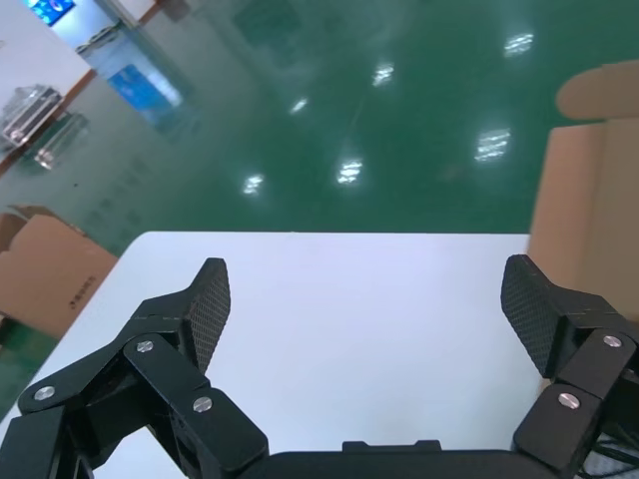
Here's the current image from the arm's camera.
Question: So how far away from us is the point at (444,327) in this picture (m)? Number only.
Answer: 0.481

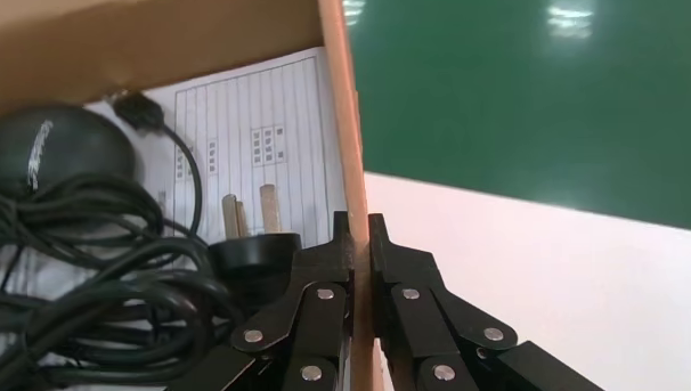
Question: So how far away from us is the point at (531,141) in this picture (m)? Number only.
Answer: 1.163

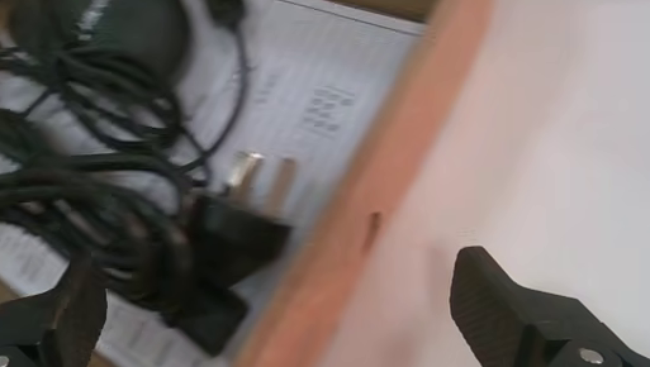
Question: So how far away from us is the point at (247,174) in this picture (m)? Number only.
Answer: 0.240

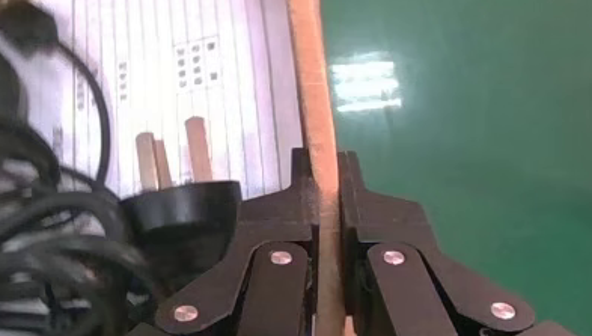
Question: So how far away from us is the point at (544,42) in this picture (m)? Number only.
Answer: 1.099

